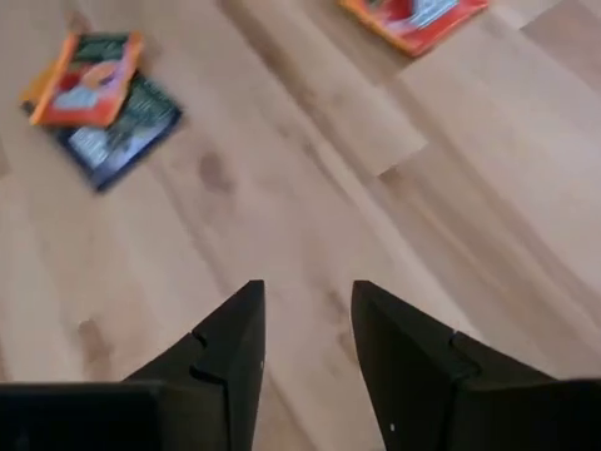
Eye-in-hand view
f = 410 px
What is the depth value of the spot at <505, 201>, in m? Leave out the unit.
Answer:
0.211
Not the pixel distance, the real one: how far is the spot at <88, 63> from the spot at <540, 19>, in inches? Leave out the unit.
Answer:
11.5
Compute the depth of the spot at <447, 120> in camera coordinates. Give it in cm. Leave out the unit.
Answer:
23.1
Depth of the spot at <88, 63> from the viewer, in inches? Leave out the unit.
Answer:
10.7
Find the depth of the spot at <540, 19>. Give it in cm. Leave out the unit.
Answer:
24.7
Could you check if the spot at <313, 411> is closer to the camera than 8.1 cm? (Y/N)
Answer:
N
